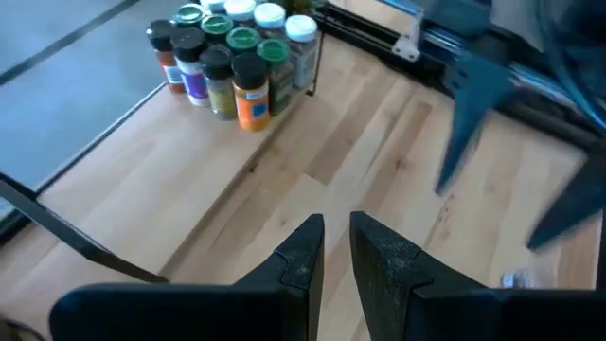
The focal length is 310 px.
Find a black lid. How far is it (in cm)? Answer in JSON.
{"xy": [187, 37], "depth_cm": 40.0}
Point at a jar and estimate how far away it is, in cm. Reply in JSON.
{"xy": [249, 65], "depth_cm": 38.5}
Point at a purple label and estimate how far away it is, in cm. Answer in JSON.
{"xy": [194, 81], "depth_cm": 43.9}
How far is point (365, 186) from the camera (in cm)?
49.0
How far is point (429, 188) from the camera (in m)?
0.50
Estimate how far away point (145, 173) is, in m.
0.42
